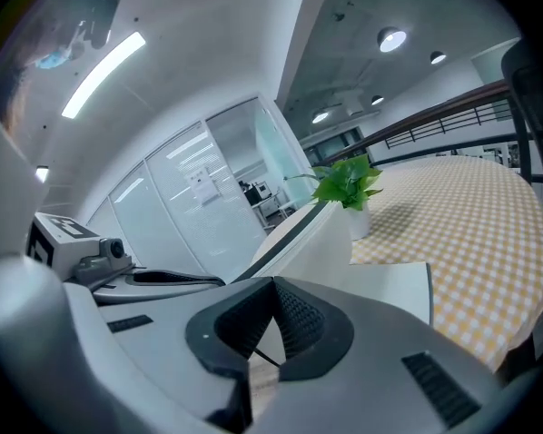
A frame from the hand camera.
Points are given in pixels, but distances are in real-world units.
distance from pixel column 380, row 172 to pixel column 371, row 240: 18 cm
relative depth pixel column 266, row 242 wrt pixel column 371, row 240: 37 cm
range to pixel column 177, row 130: 155 cm
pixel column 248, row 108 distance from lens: 180 cm
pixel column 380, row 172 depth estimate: 29 cm
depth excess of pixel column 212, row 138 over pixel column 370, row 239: 139 cm
